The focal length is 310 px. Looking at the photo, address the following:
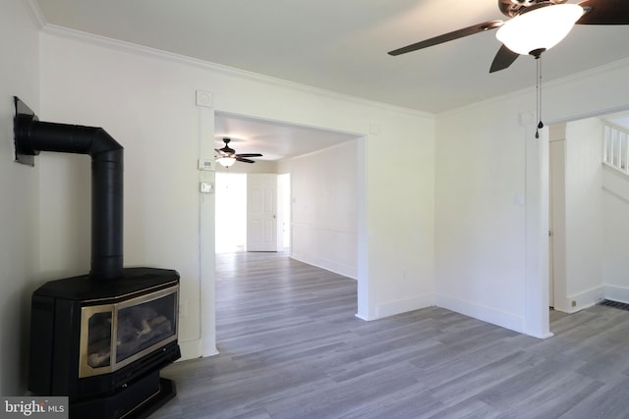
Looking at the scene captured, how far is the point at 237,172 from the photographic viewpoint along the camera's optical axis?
8617 millimetres

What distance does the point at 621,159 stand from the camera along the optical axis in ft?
15.1

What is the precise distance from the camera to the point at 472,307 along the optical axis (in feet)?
12.4

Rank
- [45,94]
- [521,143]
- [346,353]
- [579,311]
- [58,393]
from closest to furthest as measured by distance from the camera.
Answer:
1. [58,393]
2. [45,94]
3. [346,353]
4. [521,143]
5. [579,311]

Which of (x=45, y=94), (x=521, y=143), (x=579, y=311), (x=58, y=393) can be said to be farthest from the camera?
(x=579, y=311)

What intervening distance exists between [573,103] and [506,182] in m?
0.92

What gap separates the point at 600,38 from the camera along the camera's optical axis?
89.2 inches

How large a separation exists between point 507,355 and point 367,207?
6.43 ft

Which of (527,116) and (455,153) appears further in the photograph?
(455,153)

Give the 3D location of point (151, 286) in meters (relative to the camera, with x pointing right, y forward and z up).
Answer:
(-1.03, 1.96, -0.48)

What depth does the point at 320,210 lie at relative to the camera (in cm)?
692

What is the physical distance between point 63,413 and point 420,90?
3786 millimetres

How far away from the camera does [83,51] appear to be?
2293 millimetres

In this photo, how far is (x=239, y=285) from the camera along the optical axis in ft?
17.2

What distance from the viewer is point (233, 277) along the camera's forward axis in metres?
5.80

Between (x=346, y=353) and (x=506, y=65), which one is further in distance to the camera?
(x=346, y=353)

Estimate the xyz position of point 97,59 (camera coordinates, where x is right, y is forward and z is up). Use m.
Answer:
(-1.64, 2.34, 1.13)

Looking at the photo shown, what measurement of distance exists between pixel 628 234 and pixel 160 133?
593 centimetres

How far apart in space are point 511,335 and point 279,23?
11.9 feet

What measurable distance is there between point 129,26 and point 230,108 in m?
0.92

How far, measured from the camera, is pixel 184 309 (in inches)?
104

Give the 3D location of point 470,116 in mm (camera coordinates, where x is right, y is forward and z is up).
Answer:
(1909, 3803, 1144)
